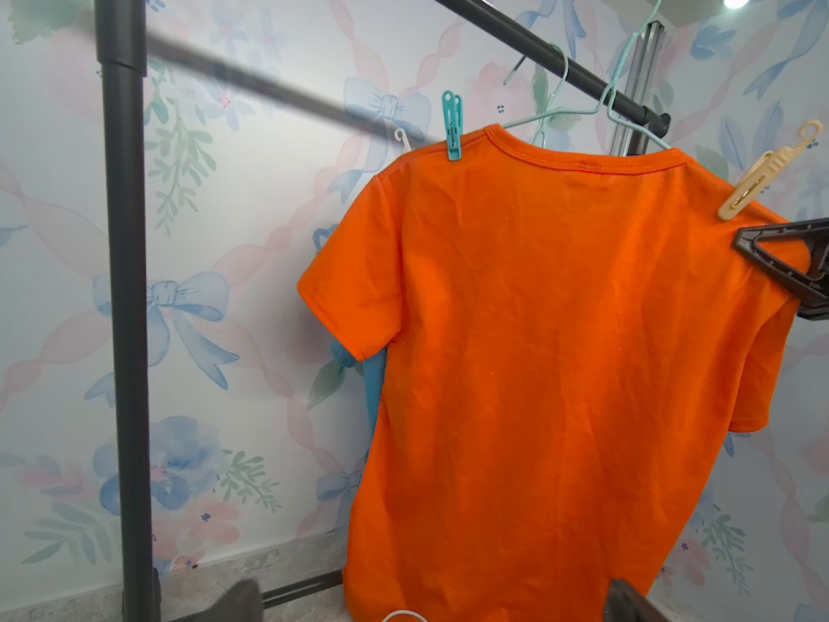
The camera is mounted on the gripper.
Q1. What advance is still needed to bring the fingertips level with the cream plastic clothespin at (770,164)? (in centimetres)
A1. 28.4 centimetres

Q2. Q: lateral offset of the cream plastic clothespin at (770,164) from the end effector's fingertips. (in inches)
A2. 10.2 inches to the right

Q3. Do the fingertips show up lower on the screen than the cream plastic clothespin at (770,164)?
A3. yes

